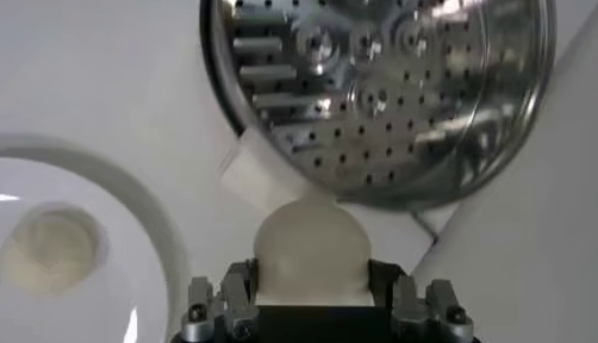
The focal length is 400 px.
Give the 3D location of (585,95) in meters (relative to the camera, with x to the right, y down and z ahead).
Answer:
(0.438, -0.115, 0.606)

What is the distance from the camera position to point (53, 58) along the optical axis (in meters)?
0.406

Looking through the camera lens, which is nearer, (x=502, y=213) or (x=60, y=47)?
(x=60, y=47)

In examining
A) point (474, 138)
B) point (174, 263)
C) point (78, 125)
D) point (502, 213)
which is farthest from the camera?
point (502, 213)

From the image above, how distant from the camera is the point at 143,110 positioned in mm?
436

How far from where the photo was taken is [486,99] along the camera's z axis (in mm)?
396

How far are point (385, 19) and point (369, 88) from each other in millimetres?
67

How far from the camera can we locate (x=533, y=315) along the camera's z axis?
48.7cm

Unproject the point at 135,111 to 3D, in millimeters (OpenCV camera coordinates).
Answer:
(-180, -66, 433)

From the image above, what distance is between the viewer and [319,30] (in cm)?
34.9

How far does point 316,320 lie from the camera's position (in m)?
0.158

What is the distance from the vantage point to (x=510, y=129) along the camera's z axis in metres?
0.352

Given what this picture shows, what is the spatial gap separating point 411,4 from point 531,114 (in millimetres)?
151

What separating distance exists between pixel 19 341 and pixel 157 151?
0.782 feet

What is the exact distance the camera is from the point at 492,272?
0.523 meters

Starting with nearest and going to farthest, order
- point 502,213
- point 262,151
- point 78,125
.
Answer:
point 262,151 → point 78,125 → point 502,213

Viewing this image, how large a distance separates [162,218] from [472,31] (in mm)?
389

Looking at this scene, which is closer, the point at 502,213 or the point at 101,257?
the point at 101,257

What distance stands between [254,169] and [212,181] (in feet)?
0.645

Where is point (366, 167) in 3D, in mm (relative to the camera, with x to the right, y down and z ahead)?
(63, -4, 370)

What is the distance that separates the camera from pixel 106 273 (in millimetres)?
418

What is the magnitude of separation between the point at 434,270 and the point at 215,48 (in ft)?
1.376
